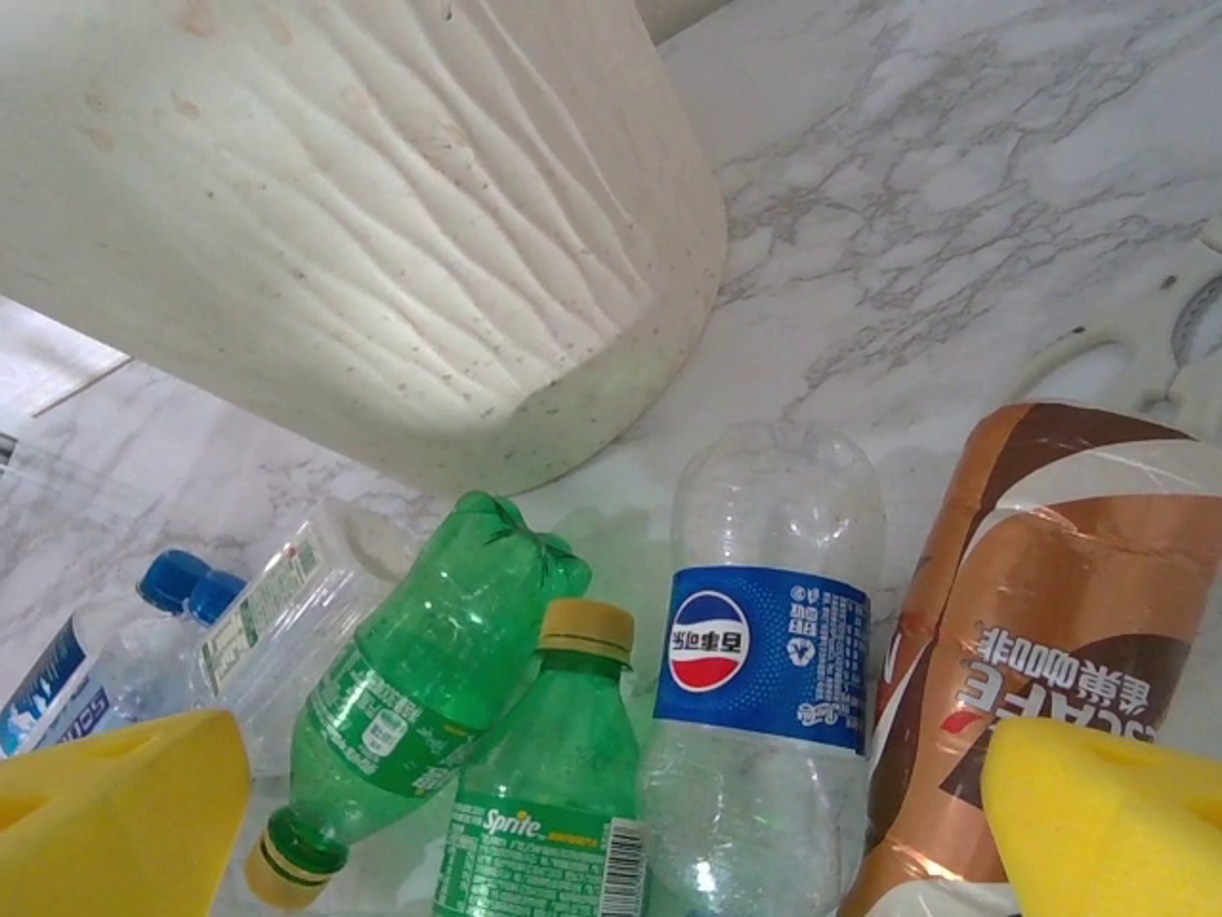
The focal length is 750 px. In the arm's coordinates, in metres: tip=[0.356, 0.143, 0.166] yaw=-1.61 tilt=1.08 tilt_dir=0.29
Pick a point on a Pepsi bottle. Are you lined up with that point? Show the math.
Pepsi bottle: pixel (753, 768)
Going straight down, the gripper lands at: (867, 839)
Gap right in the picture ≈ -0.021 m
Gap up in the picture ≈ 0.014 m
Picture right, in the arm's axes = (cos(yaw), sin(yaw)) = (cos(-1.61), sin(-1.61)) = (-0.039, -0.999)
Picture up, in the arm's axes = (-sin(yaw), cos(yaw)) = (0.999, -0.039)
Move = gap right × picture right + gap up × picture up = -0.021 × (-0.039, -0.999) + 0.014 × (0.999, -0.039) = (0.015, 0.020) m
Target = tip + move = (0.356, 0.143) + (0.015, 0.020) = (0.371, 0.163) m
Length of the move = √(0.015² + 0.020²) = 0.025 m
Lined up (within 0.02 m)? 0.025 ≥ 0.02, so no
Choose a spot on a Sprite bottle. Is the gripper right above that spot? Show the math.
Sprite bottle: pixel (426, 673)
Going straight down, the gripper lands at: (867, 839)
Gap right in the picture ≈ -0.130 m
Gap up in the picture ≈ 0.054 m
Picture right, in the arm's axes = (cos(yaw), sin(yaw)) = (cos(-1.61), sin(-1.61)) = (-0.039, -0.999)
Picture up, in the arm's axes = (-sin(yaw), cos(yaw)) = (0.999, -0.039)
Move = gap right × picture right + gap up × picture up = -0.130 × (-0.039, -0.999) + 0.054 × (0.999, -0.039) = (0.059, 0.128) m
Target = tip + move = (0.356, 0.143) + (0.059, 0.128) = (0.415, 0.271) m
Length of the move = √(0.059² + 0.128²) = 0.141 m
Lined up (within 0.02 m)? 0.141 ≥ 0.02, so no
